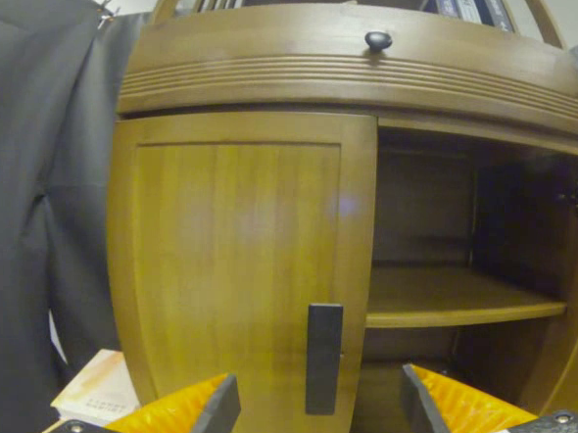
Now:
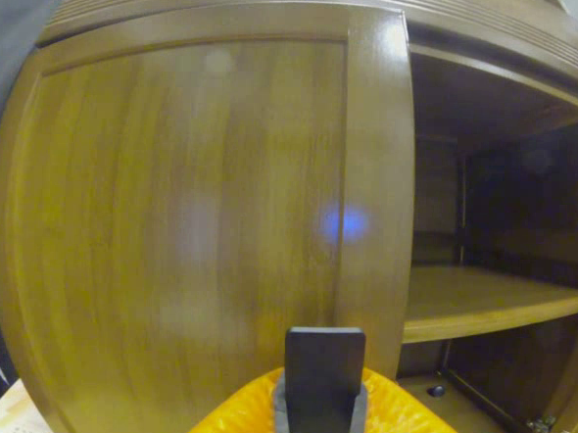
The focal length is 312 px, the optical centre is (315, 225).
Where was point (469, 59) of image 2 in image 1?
[443, 125]
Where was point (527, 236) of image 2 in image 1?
[518, 247]
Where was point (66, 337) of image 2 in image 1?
[168, 318]
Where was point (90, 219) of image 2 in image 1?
[189, 249]
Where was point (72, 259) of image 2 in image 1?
[176, 271]
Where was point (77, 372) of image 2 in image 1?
[172, 341]
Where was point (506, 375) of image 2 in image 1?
[497, 364]
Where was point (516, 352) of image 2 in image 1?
[505, 344]
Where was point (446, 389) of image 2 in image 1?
[453, 373]
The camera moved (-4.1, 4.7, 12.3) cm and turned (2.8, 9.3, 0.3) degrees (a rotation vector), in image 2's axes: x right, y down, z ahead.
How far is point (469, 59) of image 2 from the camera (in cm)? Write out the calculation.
Match in image 1: (443, 125)
Lens distortion: too large to triangulate
Depth ≈ 20.0 cm
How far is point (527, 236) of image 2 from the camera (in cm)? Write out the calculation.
Match in image 1: (518, 247)
Lens distortion: too large to triangulate
Depth ≈ 39.3 cm
